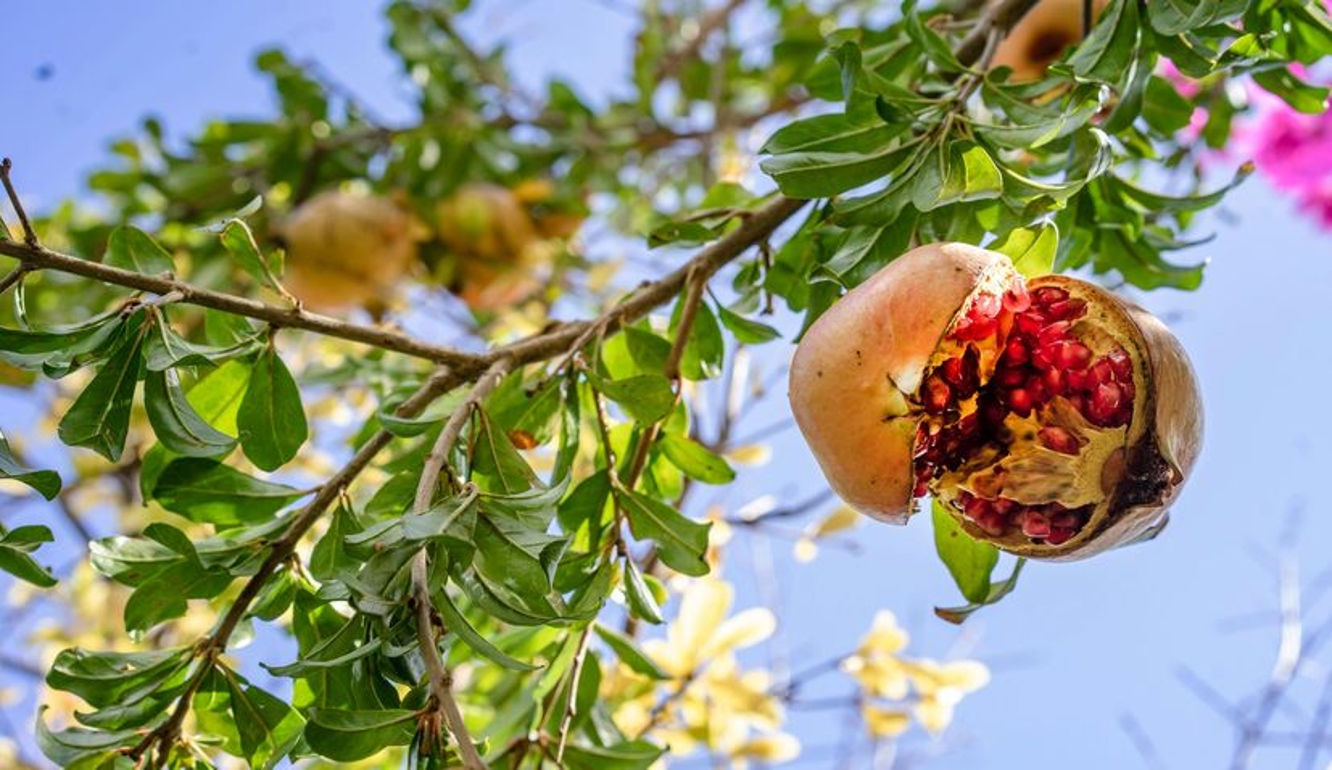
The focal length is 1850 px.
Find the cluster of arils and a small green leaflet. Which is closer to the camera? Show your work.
Cluster of arils: at (1020, 393), depth ≈ 40.0 cm
Small green leaflet: at (219, 493), depth ≈ 45.1 cm
Compare the depths: 40.0 < 45.1
Answer: cluster of arils
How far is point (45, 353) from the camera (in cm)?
39.2
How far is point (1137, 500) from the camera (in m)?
0.387
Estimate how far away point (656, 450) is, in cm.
48.1
